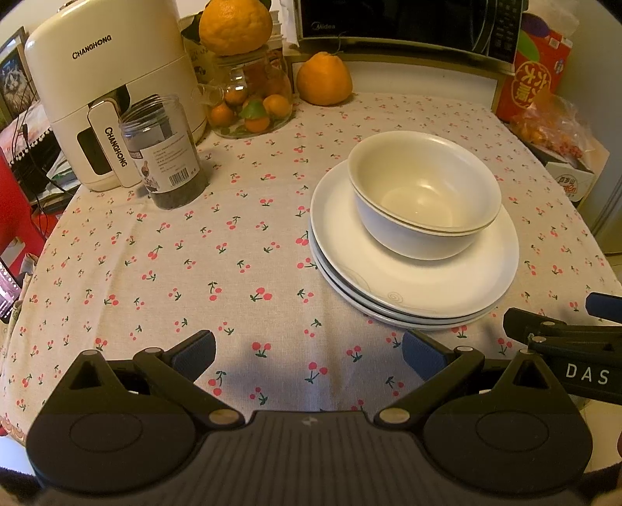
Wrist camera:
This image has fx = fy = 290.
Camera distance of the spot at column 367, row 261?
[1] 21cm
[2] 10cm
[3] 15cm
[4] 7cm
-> 1
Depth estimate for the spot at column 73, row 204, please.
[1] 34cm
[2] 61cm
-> 1
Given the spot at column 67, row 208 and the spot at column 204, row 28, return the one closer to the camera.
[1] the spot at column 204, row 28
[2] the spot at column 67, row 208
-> 1
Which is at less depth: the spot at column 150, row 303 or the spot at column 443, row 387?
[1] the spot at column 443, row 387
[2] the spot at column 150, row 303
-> 1
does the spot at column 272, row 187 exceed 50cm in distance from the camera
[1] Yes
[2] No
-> 2
